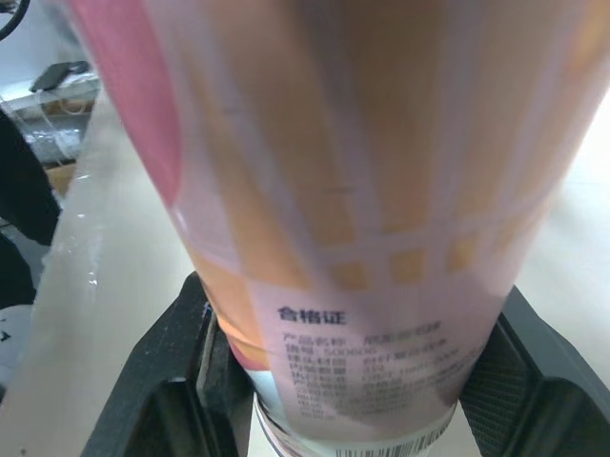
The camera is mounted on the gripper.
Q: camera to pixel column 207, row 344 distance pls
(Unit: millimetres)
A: It's 62 mm away.
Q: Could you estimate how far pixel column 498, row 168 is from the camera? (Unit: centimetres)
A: Estimated at 4.8 cm.
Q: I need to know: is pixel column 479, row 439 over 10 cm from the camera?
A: No
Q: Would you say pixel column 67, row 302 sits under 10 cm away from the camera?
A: No
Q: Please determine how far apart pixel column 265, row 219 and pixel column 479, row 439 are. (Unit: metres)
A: Around 0.058 m, point to point.
